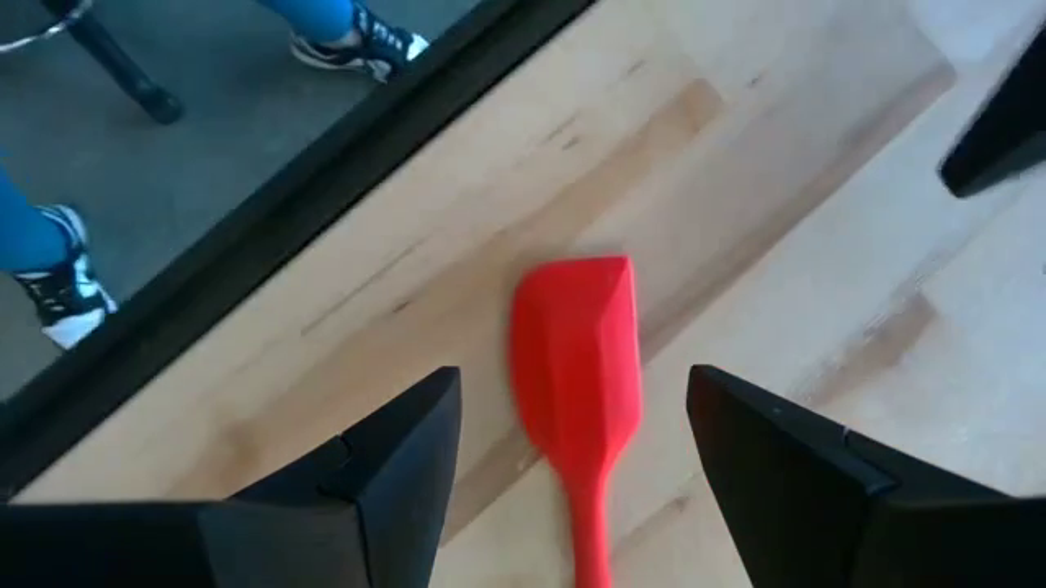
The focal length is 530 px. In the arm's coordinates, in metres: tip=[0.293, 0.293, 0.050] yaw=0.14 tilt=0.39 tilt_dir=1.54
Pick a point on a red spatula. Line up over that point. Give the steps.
Red spatula: at (572, 337)
Where the gripper would land: (557, 360)
Offset right in the picture ≈ 0.005 m
Offset up in the picture ≈ 0.006 m
Picture right, in the arm's axes = (cos(yaw), sin(yaw)) = (cos(0.14), sin(0.14)) = (0.990, 0.140)
Picture up, in the arm's axes = (-sin(yaw), cos(yaw)) = (-0.140, 0.990)
Move = offset right · picture right + offset up · picture up = 0.005 · (0.990, 0.140) + 0.006 · (-0.140, 0.990) = (0.004, 0.007) m
Target = tip + move = (0.293, 0.293) + (0.004, 0.007) = (0.297, 0.300) m
Length of the move = √(0.004² + 0.007²) = 0.008 m
Lined up already (within 0.02 m)? 0.008 < 0.02, so yes
